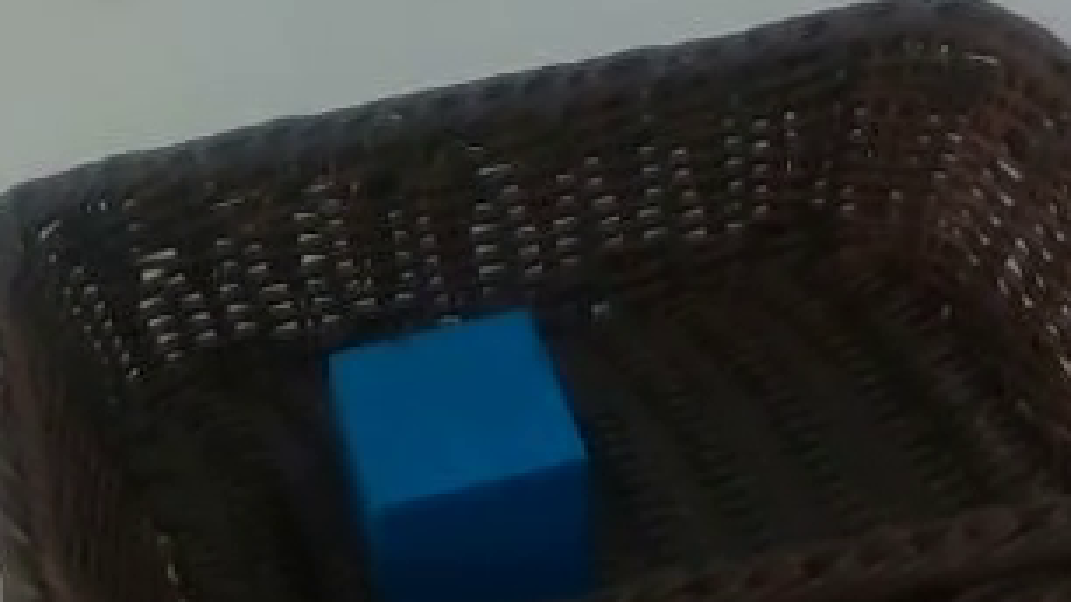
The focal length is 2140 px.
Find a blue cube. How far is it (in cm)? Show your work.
Position in the image: (470, 460)
Edges: (357, 496), (582, 445)
Size in pixels = sqrt((582 - 357)^2 + (496 - 445)^2) = 231 px
Physical size ≈ 5.1 cm
Depth = focal length * physical size / size in pixels = 2140 * 5.1 / 231 = 47.2 cm
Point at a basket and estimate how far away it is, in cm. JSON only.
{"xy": [904, 330], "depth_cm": 56.9}
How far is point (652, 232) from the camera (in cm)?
57.9
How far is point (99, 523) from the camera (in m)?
0.500
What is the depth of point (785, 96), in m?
0.569
